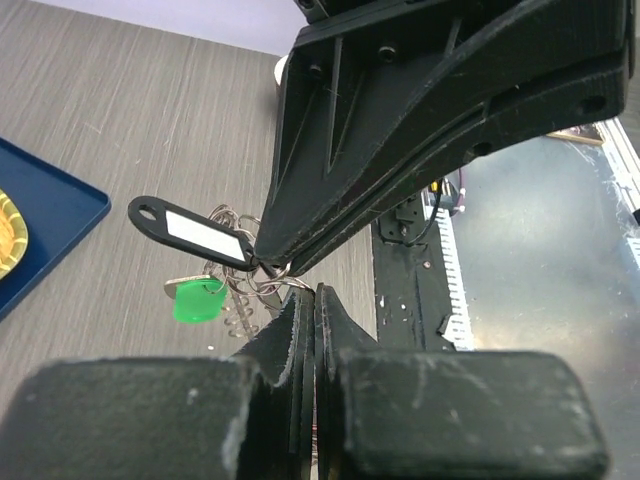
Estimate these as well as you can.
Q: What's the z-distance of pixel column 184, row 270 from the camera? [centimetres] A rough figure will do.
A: 45
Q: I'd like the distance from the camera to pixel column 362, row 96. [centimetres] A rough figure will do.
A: 13
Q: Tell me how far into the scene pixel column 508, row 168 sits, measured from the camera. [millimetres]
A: 680
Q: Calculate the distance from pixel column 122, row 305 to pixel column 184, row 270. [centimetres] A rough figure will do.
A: 7
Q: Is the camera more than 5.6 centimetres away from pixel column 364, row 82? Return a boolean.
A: True
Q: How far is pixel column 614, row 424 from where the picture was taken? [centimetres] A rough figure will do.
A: 49
